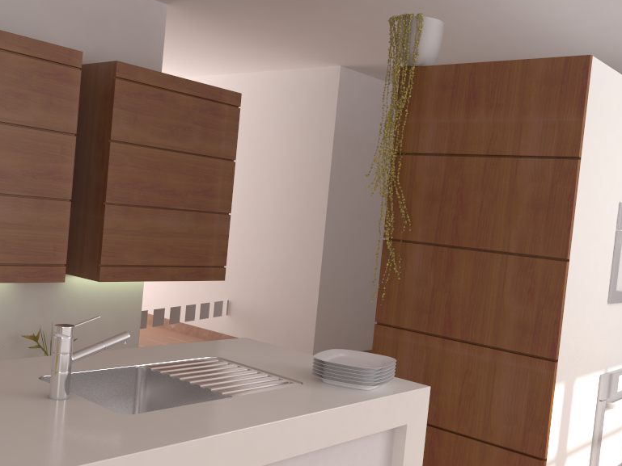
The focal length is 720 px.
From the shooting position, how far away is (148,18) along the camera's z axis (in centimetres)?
449

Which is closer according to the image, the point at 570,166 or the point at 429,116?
the point at 570,166

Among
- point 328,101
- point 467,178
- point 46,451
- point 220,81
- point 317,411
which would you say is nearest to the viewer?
point 46,451

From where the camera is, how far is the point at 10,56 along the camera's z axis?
3.52m

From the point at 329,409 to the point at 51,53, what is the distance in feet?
8.72

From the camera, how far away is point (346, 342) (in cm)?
622

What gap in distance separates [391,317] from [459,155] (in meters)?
0.81

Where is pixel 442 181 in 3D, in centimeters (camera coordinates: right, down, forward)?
(58, -23, 315)

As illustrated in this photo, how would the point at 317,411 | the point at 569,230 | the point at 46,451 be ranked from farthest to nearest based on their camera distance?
1. the point at 569,230
2. the point at 317,411
3. the point at 46,451

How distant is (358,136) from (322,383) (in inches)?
167

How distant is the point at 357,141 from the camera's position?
609 centimetres

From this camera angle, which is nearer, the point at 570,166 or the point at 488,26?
the point at 570,166

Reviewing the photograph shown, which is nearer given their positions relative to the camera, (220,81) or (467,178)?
(467,178)

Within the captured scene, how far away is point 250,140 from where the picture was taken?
21.4ft

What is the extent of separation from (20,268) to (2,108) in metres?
0.78

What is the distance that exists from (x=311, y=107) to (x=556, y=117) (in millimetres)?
3411

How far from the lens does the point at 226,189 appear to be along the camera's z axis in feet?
15.0

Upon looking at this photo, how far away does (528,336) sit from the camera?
285 centimetres

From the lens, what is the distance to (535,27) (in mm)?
4170

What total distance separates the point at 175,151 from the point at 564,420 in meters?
2.63

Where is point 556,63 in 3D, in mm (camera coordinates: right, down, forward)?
(974, -675, 2825)

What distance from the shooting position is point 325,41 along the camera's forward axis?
509cm

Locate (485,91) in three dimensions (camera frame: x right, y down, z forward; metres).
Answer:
(0.74, -0.60, 3.03)
